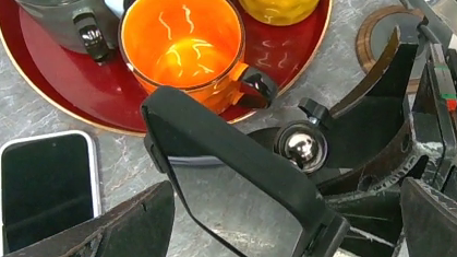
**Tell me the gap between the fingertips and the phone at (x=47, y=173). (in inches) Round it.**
Approximately 11 in.

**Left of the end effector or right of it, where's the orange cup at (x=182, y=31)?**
Left for the orange cup at (x=182, y=31).

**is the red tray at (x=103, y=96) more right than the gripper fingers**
no

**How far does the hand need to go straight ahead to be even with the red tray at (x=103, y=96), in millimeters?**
Something like 186 mm.

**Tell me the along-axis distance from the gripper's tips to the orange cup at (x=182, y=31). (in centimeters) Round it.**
Roughly 23 cm ahead of the tips.

